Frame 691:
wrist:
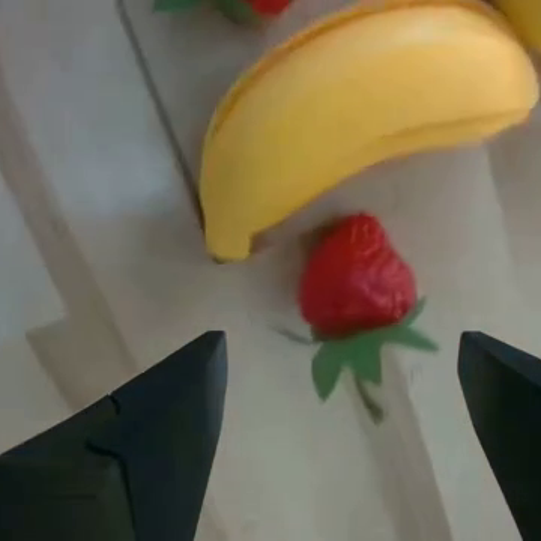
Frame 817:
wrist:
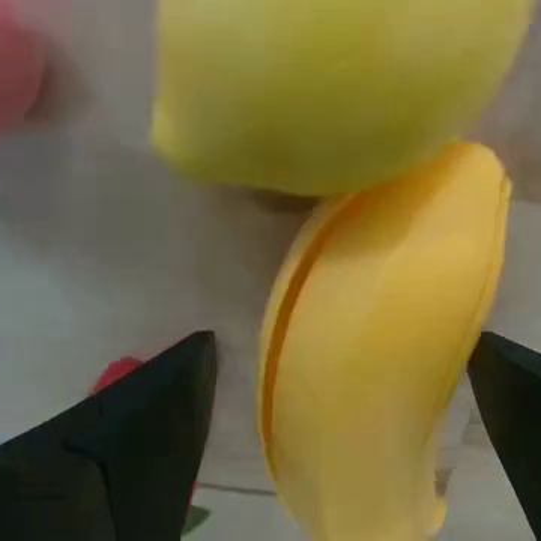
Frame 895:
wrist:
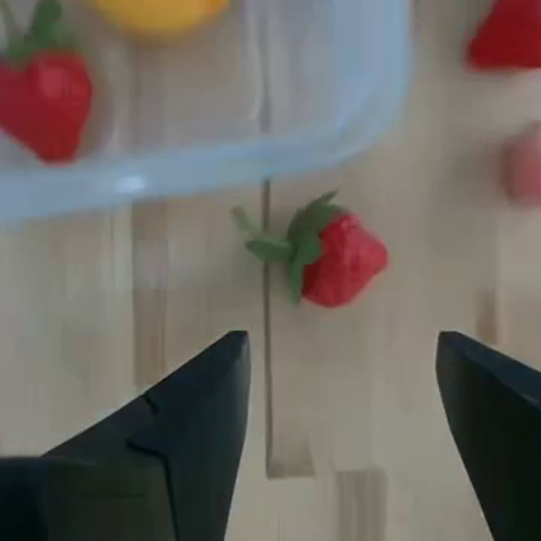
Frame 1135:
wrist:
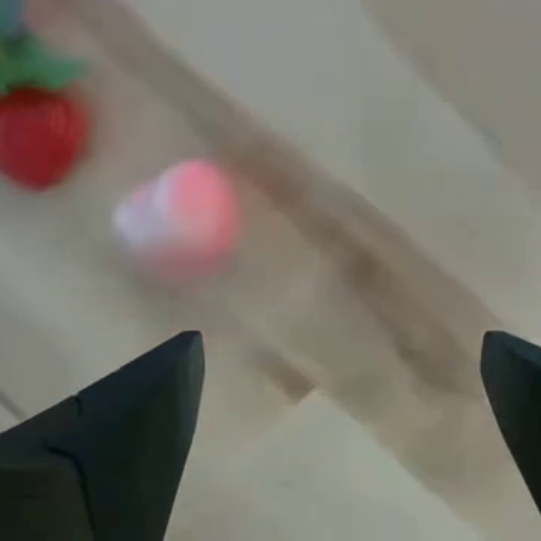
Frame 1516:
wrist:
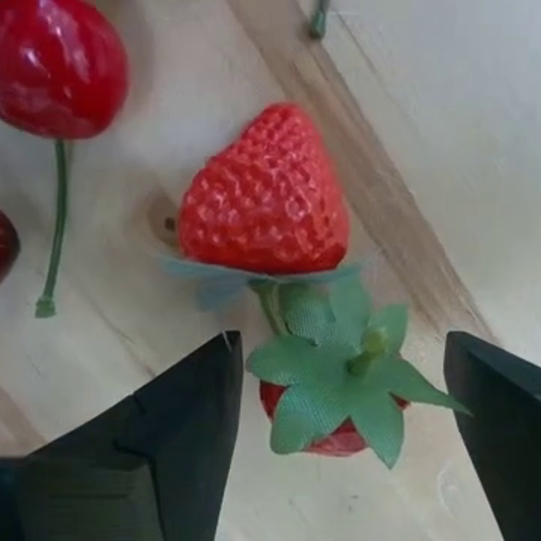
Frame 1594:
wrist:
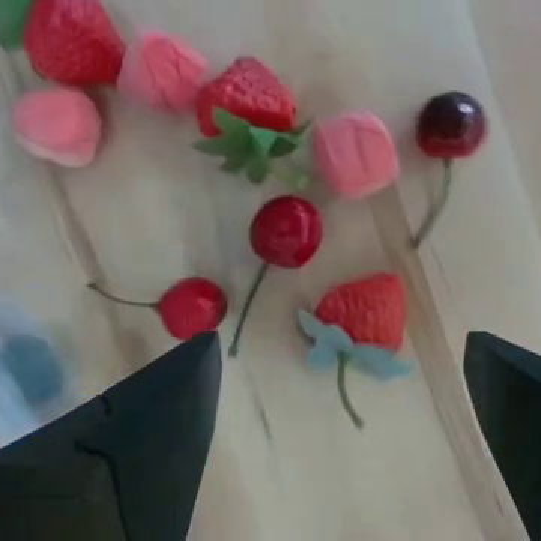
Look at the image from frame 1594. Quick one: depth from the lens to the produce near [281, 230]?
16.5 centimeters.
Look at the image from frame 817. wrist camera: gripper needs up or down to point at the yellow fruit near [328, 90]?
Up.
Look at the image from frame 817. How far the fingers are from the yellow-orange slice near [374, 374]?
3.2 centimeters.
